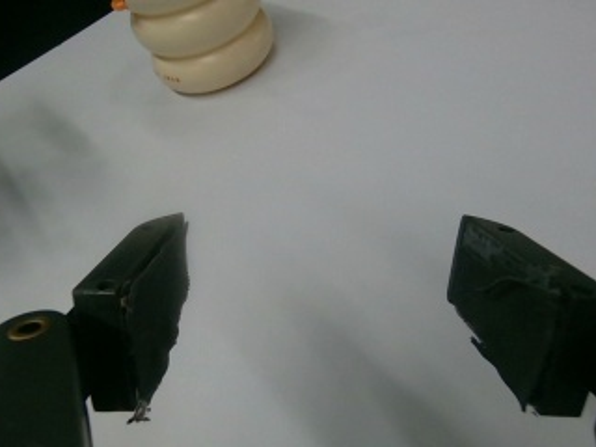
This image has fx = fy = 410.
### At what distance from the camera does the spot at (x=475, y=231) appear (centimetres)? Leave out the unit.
9

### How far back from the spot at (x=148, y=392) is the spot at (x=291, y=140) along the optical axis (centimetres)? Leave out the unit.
19

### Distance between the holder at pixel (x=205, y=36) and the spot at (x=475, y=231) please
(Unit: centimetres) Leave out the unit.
25

